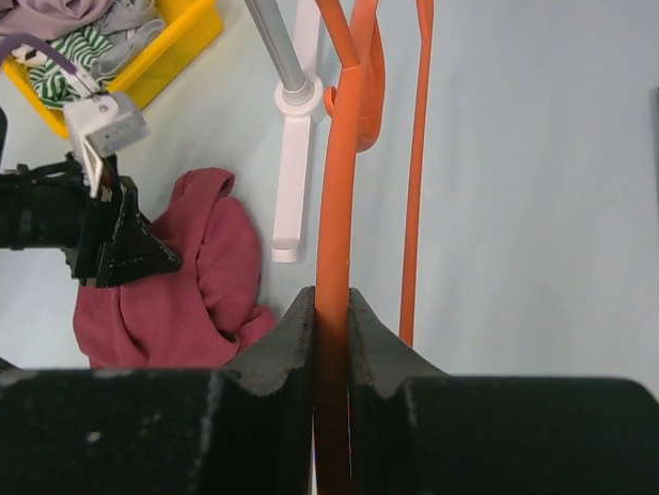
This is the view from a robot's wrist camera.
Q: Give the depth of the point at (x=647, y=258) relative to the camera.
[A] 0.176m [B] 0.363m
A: B
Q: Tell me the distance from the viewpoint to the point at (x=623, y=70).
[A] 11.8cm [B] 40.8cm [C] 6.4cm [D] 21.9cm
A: B
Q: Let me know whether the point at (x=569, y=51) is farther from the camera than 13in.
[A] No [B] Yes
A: B
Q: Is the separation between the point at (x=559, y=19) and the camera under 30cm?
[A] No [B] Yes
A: A
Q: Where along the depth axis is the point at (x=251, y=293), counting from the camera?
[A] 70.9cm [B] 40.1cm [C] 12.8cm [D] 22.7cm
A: B
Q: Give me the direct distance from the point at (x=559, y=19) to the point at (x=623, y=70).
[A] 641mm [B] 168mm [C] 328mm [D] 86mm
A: D
